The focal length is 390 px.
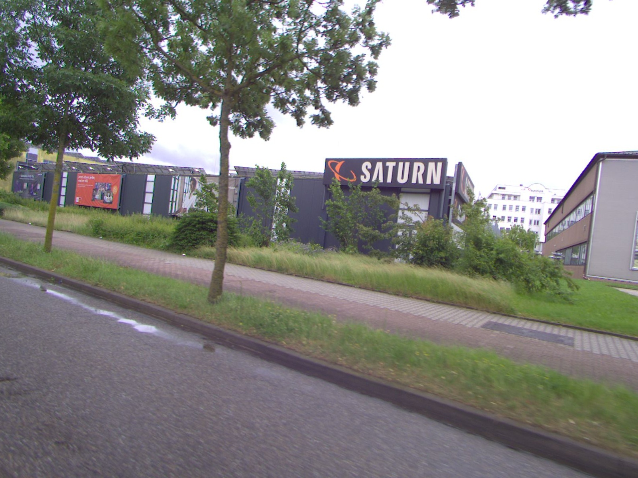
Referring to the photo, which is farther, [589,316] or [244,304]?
[589,316]

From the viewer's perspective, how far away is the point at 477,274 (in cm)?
1350

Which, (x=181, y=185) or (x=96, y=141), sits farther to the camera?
(x=181, y=185)

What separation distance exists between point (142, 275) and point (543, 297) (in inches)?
509

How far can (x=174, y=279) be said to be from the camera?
901 cm

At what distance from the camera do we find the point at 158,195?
36.4 m

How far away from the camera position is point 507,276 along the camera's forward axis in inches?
558

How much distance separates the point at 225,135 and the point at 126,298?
3385 mm

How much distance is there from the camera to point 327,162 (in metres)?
25.7

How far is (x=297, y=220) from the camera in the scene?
26.3 meters

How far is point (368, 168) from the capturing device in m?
24.0

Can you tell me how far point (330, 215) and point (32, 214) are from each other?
70.7 ft

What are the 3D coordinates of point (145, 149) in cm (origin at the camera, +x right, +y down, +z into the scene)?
(-572, -286, 1349)

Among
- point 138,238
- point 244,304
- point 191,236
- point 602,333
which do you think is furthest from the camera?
point 138,238

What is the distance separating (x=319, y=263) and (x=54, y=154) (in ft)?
28.2

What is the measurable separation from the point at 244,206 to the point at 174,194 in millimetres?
7861

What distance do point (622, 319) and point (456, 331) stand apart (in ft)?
18.8

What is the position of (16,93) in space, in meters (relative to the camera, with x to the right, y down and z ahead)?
(-8.15, -3.78, 11.26)

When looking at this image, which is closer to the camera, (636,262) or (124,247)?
(124,247)

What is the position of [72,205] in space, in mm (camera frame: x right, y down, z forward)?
(-22938, -3018, 38280)

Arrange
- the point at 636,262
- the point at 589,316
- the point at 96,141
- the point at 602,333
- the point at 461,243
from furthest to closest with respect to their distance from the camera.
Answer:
the point at 636,262
the point at 461,243
the point at 96,141
the point at 589,316
the point at 602,333

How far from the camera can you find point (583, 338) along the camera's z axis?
7846 mm

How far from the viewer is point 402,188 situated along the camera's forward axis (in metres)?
23.6
